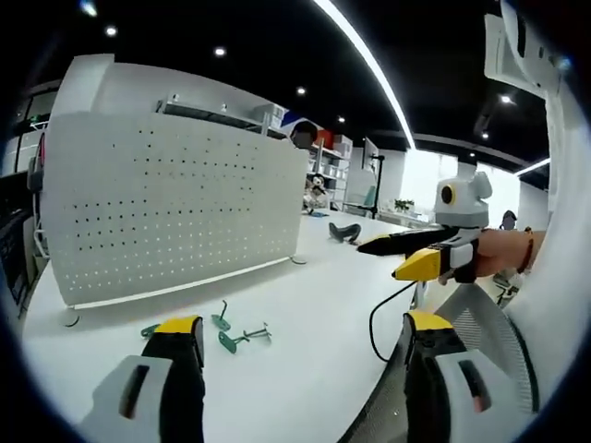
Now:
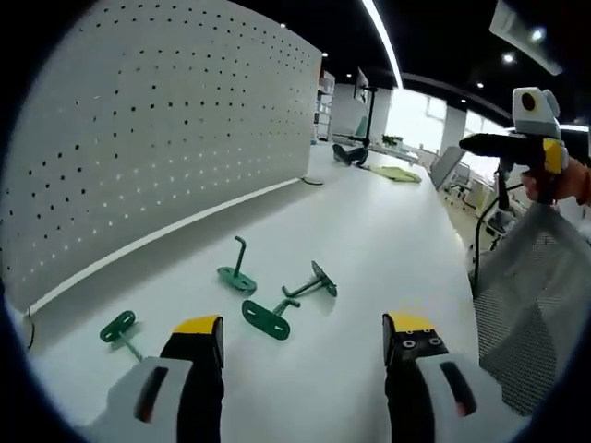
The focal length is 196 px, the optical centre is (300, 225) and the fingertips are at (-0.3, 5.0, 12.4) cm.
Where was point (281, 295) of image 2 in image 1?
[241, 334]
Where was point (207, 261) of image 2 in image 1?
[202, 310]
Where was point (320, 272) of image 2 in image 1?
[266, 326]
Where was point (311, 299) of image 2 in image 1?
[258, 340]
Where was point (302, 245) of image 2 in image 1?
[274, 312]
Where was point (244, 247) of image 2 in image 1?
[226, 306]
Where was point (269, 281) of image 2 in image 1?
[240, 327]
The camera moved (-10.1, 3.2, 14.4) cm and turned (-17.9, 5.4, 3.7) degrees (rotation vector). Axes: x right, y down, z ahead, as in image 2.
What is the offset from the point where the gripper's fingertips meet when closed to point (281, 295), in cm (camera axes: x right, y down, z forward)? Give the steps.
In image 1: (241, 334)
Lens distortion: too large to triangulate
Depth by eye ≈ 17.7 cm
Right of the camera ≈ -1.8 cm
Down from the camera ≈ 6.6 cm
Offset = (right, down, depth) - fingertips = (-1.8, 6.6, 17.7) - (-0.3, 5.0, 12.4) = (-1.5, 1.6, 5.3) cm
Between the fingers? no
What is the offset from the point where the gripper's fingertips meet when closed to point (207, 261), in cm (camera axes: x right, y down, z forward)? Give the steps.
In image 1: (202, 310)
Lens distortion: too large to triangulate
Depth by eye ≈ 20.4 cm
Right of the camera ≈ -10.7 cm
Down from the camera ≈ 4.1 cm
Offset = (right, down, depth) - fingertips = (-10.7, 4.1, 20.4) - (-0.3, 5.0, 12.4) = (-10.4, -0.9, 8.0) cm
Between the fingers? no
